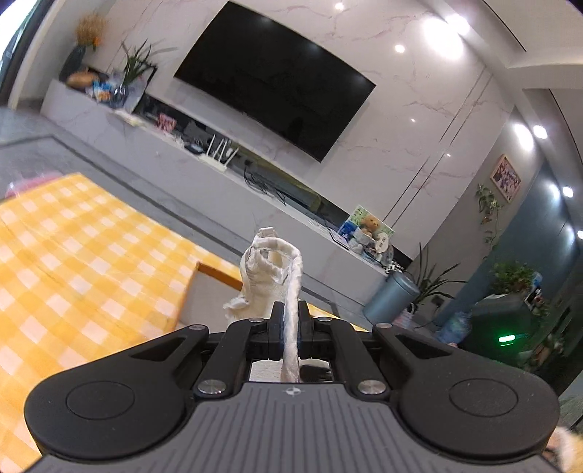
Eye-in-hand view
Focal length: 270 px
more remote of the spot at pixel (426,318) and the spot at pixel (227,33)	The spot at pixel (426,318)
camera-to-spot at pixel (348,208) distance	1.97 m
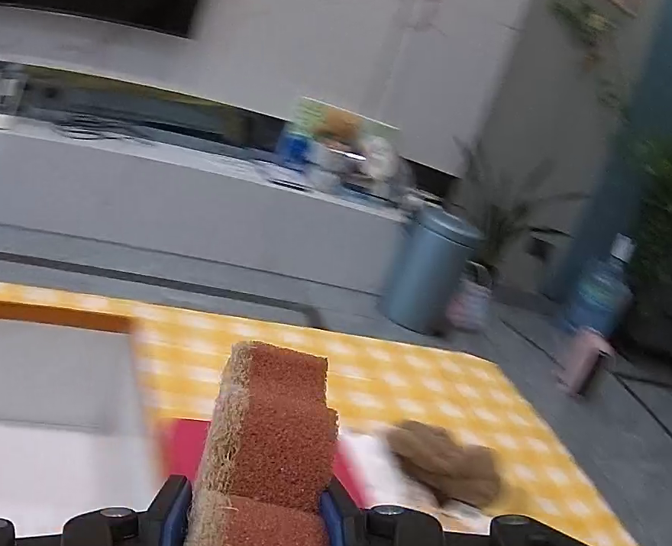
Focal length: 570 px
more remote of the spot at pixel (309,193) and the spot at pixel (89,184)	The spot at pixel (309,193)
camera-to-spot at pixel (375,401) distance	0.63 m
